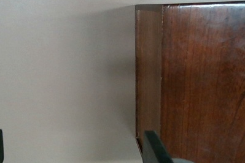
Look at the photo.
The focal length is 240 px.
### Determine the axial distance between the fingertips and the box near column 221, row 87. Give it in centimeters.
21.0

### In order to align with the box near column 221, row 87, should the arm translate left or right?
right

